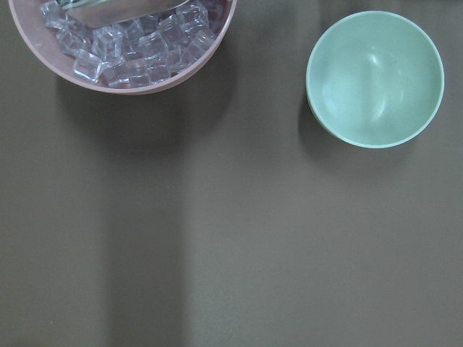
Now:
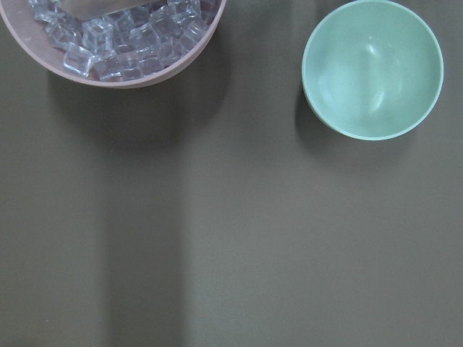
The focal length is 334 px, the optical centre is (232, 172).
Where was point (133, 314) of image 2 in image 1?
[136, 317]
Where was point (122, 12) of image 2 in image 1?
[132, 21]
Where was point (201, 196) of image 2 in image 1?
[205, 200]
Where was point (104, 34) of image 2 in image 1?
[114, 41]
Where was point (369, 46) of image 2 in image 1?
[371, 56]
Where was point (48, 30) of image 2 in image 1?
[58, 36]
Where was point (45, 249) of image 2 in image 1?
[50, 252]
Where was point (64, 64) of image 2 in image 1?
[74, 70]
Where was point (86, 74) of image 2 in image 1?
[95, 80]
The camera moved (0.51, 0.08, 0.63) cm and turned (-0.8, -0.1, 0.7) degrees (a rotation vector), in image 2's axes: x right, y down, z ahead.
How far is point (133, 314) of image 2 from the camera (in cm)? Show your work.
Same point in image 1: (136, 317)
Lens distortion: small
With the camera's turn undone = (136, 317) rotated by (0.8, 0.1, -0.7) degrees = (139, 313)
Parallax in x = 139 − 133 = 6 px, too small to triangulate
Estimated depth ≈ 36.9 cm
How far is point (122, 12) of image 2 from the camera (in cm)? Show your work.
Same point in image 1: (132, 21)
Lens distortion: small
With the camera's turn undone = (132, 21) rotated by (0.8, 0.1, -0.7) degrees = (130, 17)
Parallax in x = 130 − 122 = 8 px, too small to triangulate
Estimated depth ≈ 30.4 cm
